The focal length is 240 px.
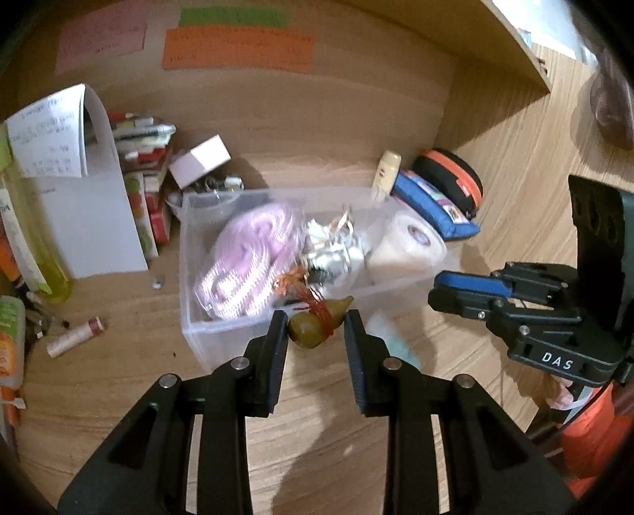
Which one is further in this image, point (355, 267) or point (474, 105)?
point (474, 105)

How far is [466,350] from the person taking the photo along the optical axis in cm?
23.5

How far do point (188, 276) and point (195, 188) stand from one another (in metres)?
0.157

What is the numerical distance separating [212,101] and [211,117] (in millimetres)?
23

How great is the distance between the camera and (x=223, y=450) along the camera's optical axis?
42 mm

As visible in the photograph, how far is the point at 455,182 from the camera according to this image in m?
0.367

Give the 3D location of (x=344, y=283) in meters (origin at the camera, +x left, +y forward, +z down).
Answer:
(-0.021, 0.184, 0.019)

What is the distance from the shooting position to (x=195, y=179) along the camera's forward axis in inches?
9.93

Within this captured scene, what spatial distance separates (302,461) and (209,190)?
28.8 centimetres

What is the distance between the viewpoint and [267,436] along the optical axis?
0.146 m

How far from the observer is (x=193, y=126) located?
0.268 m

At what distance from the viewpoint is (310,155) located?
0.381 m

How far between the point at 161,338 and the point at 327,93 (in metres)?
0.387

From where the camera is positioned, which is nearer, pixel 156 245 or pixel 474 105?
pixel 156 245

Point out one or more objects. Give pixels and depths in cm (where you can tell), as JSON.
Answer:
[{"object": "clear plastic box", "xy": [186, 277]}, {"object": "wooden desk", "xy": [118, 317], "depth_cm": 18.3}]

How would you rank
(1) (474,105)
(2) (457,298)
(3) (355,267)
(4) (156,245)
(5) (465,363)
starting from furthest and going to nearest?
(1) (474,105) → (4) (156,245) → (5) (465,363) → (3) (355,267) → (2) (457,298)

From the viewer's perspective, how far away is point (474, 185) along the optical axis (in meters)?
0.354

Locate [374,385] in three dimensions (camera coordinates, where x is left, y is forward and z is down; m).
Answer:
(-0.019, 0.072, 0.043)
